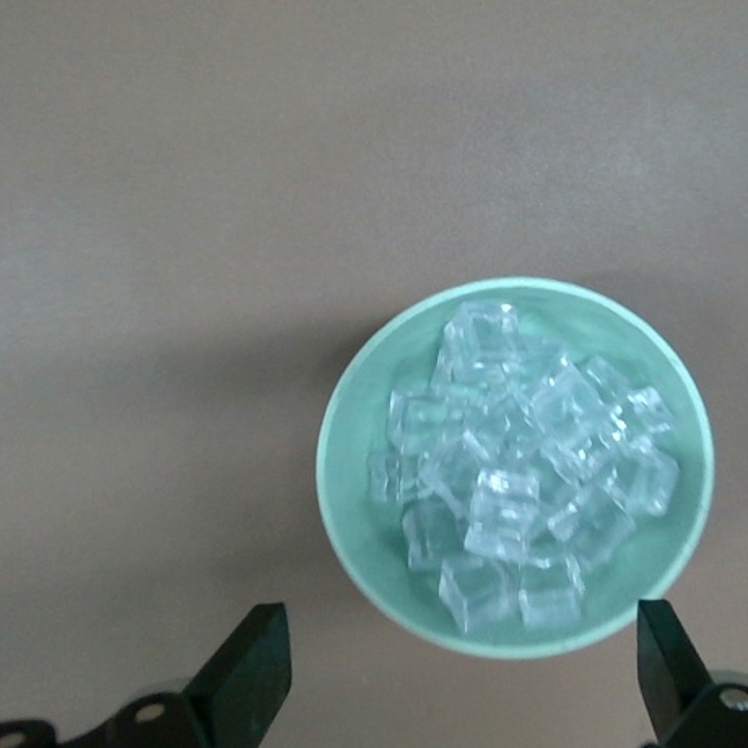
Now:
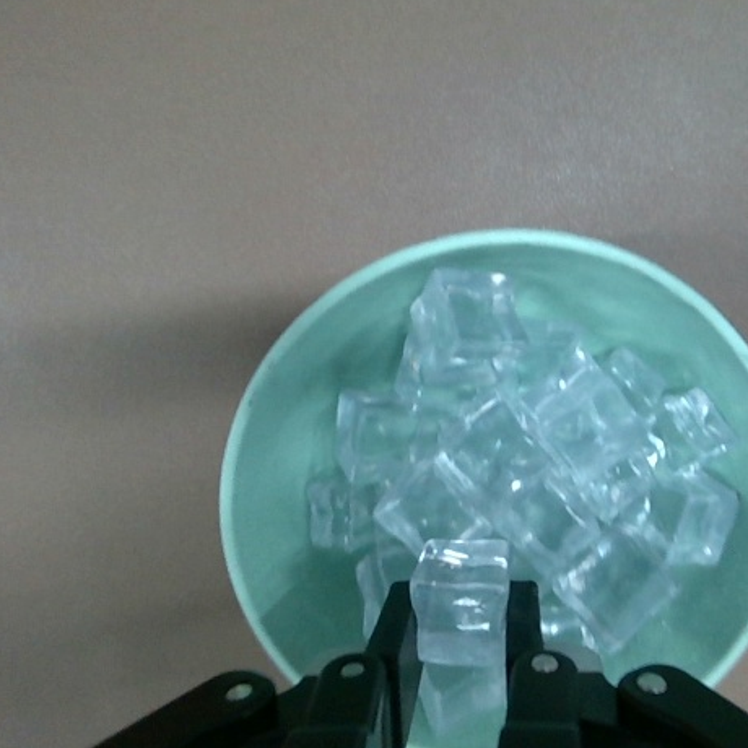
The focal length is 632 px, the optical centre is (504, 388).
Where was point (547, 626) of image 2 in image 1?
[542, 556]
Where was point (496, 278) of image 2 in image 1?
[505, 308]
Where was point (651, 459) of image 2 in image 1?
[615, 435]
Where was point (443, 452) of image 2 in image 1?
[467, 431]
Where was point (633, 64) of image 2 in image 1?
[603, 148]
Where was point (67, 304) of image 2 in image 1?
[187, 326]
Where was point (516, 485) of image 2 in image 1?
[519, 454]
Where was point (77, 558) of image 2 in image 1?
[188, 517]
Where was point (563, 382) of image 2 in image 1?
[552, 380]
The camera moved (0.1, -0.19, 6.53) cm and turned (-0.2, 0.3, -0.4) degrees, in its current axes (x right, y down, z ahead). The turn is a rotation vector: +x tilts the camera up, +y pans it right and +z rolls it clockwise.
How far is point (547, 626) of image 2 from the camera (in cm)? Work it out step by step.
In image 1: (542, 556)
Lens distortion: small
Corrected for the turn = (542, 556) rotated by (0.2, -0.3, 0.4) degrees = (537, 554)
Parallax in y = 554 - 626 = -72 px
Pixels from centre = 554 - 388 = 166 px
Depth = (focal length * move down - pixels from centre * move ahead) / parallax = (632 * (-0.19) - 166 * 6.53) / (-72) = (-120.08 - 1083.98) / (-72) = -1204.06 / (-72) = 16.7 cm
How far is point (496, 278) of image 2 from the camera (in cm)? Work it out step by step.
In image 1: (505, 308)
Lens distortion: small
Corrected for the turn = (505, 308) rotated by (0.2, -0.3, 0.4) degrees = (502, 306)
Parallax in y = 306 - 278 = 28 px
Pixels from centre = 306 - 388 = -82 px
Depth = (focal length * move down - pixels from centre * move ahead) / parallax = (632 * (-0.19) - (-82) * 6.53) / 28 = (-120.08 - (-535.46)) / 28 = 415.38 / 28 = 14.8 cm
